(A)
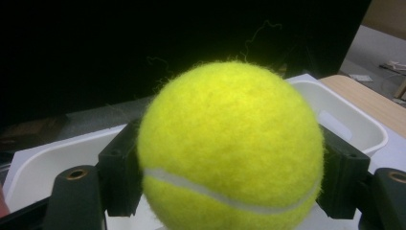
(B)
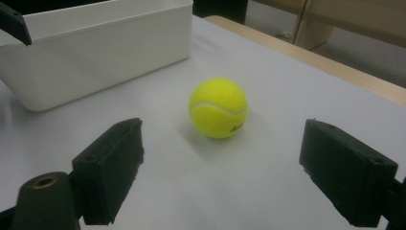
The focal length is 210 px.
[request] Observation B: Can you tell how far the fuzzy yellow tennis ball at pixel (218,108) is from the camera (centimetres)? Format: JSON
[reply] {"answer_cm": 21}
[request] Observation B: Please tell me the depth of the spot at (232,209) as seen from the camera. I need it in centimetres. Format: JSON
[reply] {"answer_cm": 19}
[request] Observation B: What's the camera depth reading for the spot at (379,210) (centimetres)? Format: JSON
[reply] {"answer_cm": 7}
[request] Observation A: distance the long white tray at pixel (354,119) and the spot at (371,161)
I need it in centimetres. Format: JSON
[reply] {"answer_cm": 11}
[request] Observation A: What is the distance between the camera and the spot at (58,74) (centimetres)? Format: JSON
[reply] {"answer_cm": 97}
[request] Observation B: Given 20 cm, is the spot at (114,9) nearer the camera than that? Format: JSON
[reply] {"answer": false}
